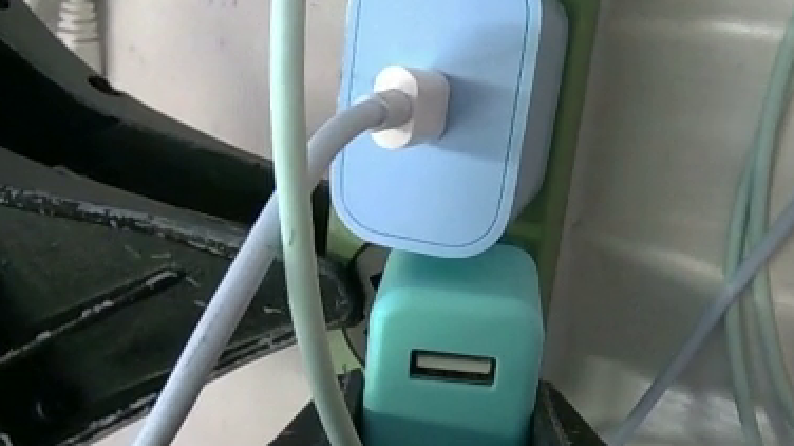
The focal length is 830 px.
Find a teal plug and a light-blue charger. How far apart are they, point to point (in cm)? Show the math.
Teal plug: pixel (459, 328), depth ≈ 12.6 cm
Light-blue charger: pixel (459, 11), depth ≈ 12.4 cm
Offset across the image ≈ 4.7 cm
Depth offset = 12.6 − 12.4 = 0.2 cm
Distance = √(offset across the image² + depth offset²) = √(4.7² + 0.2²) = 4.7 cm
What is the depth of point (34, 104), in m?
0.199
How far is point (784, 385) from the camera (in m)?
0.156
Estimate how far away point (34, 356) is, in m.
0.178
